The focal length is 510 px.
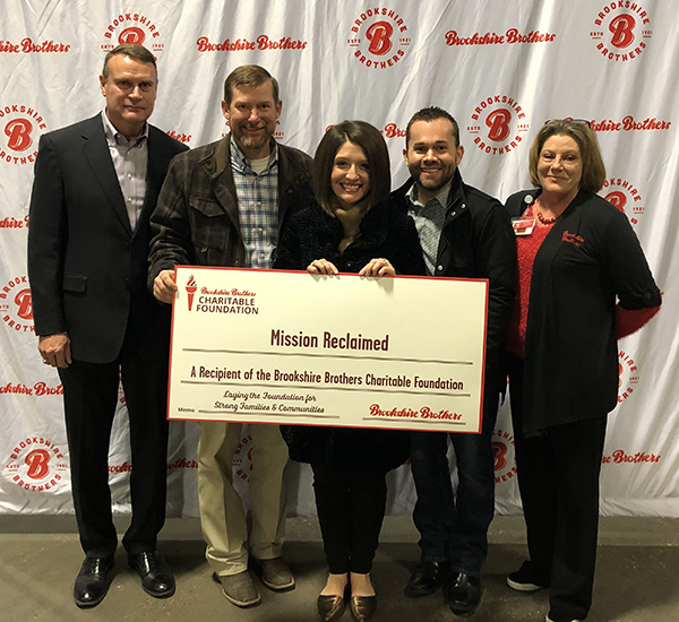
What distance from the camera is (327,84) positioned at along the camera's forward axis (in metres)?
2.18

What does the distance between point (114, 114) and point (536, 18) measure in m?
1.72

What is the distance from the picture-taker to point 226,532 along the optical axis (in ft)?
6.11

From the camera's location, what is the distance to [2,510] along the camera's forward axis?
7.93 feet

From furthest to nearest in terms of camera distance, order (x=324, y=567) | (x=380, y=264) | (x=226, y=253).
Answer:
(x=324, y=567)
(x=226, y=253)
(x=380, y=264)

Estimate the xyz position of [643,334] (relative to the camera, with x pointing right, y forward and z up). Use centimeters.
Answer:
(138, 231, -11)

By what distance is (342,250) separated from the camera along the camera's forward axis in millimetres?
1516

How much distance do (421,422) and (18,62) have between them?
224 cm

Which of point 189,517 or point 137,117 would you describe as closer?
point 137,117

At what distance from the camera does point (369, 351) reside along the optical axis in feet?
4.75

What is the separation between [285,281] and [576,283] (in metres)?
0.85

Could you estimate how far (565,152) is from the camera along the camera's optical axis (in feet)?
4.89

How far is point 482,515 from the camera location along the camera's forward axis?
69.1 inches

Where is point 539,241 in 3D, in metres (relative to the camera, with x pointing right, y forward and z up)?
(0.62, 1.57, 0.21)

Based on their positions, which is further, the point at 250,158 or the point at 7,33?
the point at 7,33

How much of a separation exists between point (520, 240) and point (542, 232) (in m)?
0.08

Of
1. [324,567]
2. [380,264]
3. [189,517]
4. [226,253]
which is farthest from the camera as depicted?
[189,517]

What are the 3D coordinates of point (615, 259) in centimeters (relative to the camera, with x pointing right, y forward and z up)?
(79, 147, 15)

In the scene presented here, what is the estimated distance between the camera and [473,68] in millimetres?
2148

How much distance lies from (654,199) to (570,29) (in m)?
0.80

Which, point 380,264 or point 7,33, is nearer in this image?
point 380,264

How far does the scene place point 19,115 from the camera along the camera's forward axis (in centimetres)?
223

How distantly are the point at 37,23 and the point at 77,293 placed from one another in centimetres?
129
